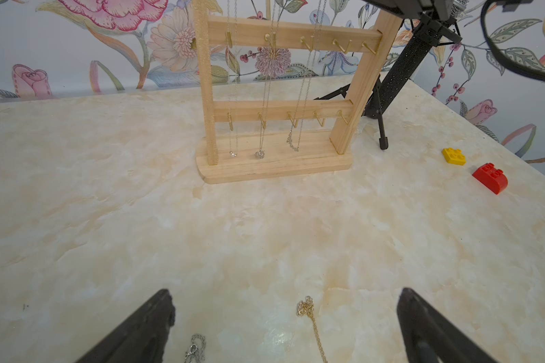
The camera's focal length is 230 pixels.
1. fingertips to the jewelry display stand near (273, 167) under 460 mm?
A) No
B) Yes
B) Yes
